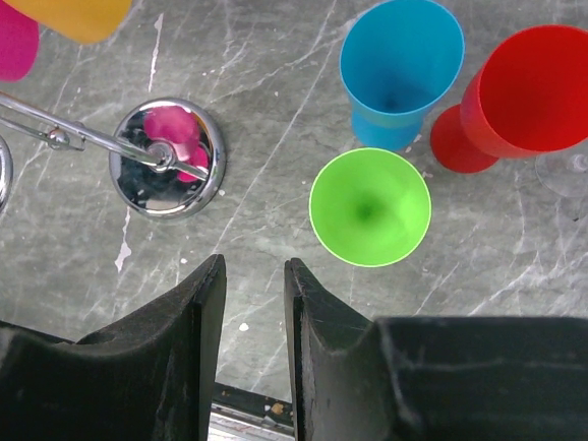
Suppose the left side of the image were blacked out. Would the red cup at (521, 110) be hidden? no
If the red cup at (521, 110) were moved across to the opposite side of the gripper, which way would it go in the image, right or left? left
